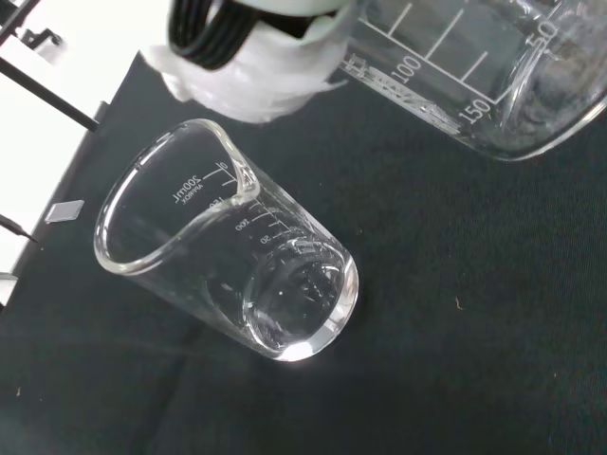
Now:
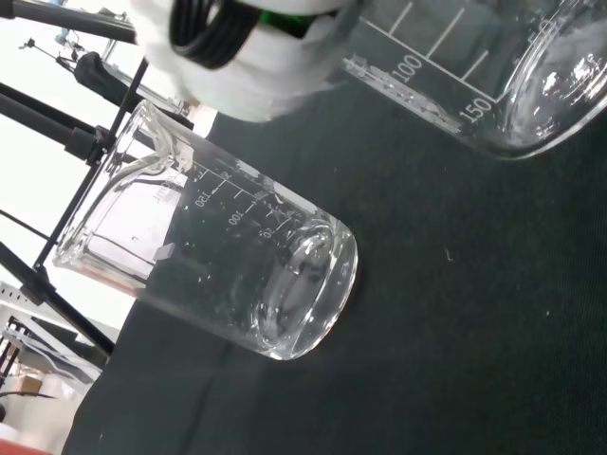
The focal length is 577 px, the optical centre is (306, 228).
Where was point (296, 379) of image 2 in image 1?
[294, 380]
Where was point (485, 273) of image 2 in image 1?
[496, 328]
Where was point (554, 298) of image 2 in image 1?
[561, 364]
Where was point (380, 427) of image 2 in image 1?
[397, 439]
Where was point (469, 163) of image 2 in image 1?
[474, 223]
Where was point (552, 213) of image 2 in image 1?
[557, 294]
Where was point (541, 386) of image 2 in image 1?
[550, 432]
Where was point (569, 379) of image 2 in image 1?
[574, 431]
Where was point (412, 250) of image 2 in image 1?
[418, 288]
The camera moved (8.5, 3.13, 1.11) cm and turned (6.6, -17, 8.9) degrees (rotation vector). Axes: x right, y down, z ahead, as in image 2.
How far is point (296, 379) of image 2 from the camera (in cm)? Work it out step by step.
Match in image 1: (294, 380)
Lens distortion: small
Corrected for the turn = (294, 380) rotated by (-6.6, 17, -8.9) degrees = (504, 449)
Parallax in x = 504 - 296 = 208 px
Pixels from centre = 504 - 306 = 198 px
Depth = (focal length · move right - pixels from centre · move ahead) / parallax = (577 · 8.5 - 198 · 1.11) / 208 = (4904.5 - 219.78) / 208 = 4684.72 / 208 = 22.5 cm
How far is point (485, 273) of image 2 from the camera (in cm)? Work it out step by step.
Match in image 1: (496, 328)
Lens distortion: small
Corrected for the turn = (496, 328) rotated by (-6.6, 17, -8.9) degrees = (745, 370)
Parallax in x = 745 - 485 = 260 px
Pixels from centre = 745 - 306 = 439 px
Depth = (focal length · move right - pixels from centre · move ahead) / parallax = (577 · 8.5 - 439 · 1.11) / 260 = (4904.5 - 487.29) / 260 = 4417.21 / 260 = 17.0 cm
